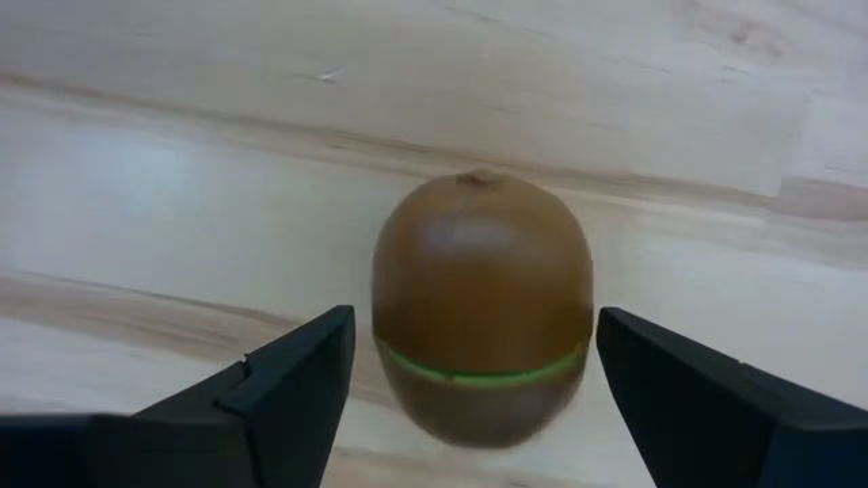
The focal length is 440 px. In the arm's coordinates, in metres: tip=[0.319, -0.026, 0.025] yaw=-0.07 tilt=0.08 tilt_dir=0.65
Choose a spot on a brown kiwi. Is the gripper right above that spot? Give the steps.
Brown kiwi: pixel (483, 305)
Spot straight below the gripper: (478, 325)
Gap right in the picture ≈ 0.000 m
Gap up in the picture ≈ 0.008 m
Picture right, in the arm's axes = (cos(yaw), sin(yaw)) = (cos(-0.07), sin(-0.07)) = (0.998, -0.070)
Picture up, in the arm's axes = (-sin(yaw), cos(yaw)) = (0.070, 0.998)
Move = gap right × picture right + gap up × picture up = 0.000 × (0.998, -0.070) + 0.008 × (0.070, 0.998) = (0.001, 0.008) m
Goal = tip + move = (0.319, -0.026) + (0.001, 0.008) = (0.320, -0.018) m
Length of the move = √(0.001² + 0.008²) = 0.008 m
Lined up (within 0.02 m)? 0.008 < 0.02, so yes
